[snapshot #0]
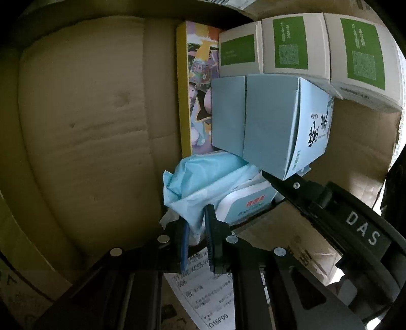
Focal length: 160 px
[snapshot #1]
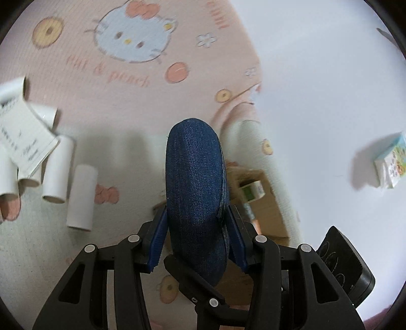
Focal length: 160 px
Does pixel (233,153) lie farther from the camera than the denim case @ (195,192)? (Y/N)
Y

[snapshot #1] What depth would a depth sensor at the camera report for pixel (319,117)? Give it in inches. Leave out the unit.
16.9

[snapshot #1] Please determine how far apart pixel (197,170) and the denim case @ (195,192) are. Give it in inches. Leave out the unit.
0.6

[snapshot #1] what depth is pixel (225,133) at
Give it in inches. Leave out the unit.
19.9

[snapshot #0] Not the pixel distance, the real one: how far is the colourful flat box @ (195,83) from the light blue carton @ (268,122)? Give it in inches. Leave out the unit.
2.4

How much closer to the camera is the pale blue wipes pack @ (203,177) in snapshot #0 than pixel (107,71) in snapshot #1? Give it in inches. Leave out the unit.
4.7

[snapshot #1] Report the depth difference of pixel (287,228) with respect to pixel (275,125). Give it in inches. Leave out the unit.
-4.7

